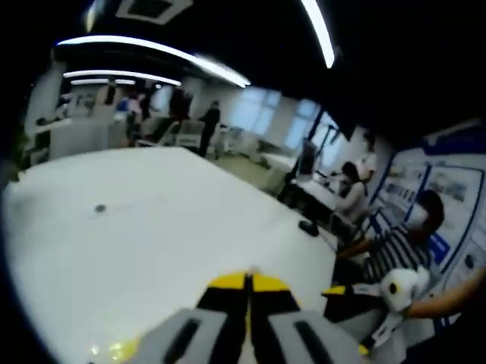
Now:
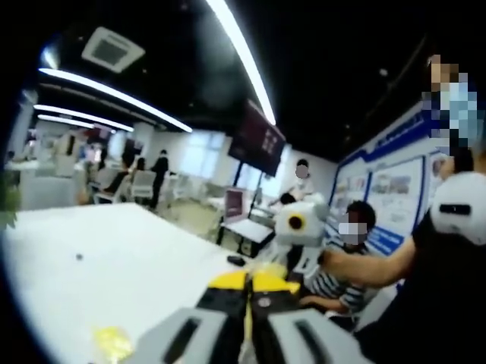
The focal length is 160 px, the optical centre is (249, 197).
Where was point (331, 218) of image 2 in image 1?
[379, 200]
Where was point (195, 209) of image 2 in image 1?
[245, 164]
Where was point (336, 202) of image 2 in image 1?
[387, 187]
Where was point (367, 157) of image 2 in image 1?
[428, 149]
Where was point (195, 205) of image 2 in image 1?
[245, 161]
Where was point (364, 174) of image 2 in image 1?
[422, 166]
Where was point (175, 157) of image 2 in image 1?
[226, 110]
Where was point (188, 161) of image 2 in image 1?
[241, 116]
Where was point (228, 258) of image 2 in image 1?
[300, 223]
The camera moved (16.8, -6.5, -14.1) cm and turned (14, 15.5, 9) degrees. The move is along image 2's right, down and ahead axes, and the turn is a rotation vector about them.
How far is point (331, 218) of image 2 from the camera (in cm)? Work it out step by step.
In image 1: (379, 200)
Lens distortion: too large to triangulate
Depth ≈ 329.1 cm
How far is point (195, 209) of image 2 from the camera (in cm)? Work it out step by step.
In image 1: (245, 164)
Lens distortion: small
Corrected for the turn = (245, 164) rotated by (-14, -15.5, -9) degrees = (199, 208)
Disparity in x = 199 − 195 = 4 px, too small to triangulate
Depth ≈ 409.2 cm
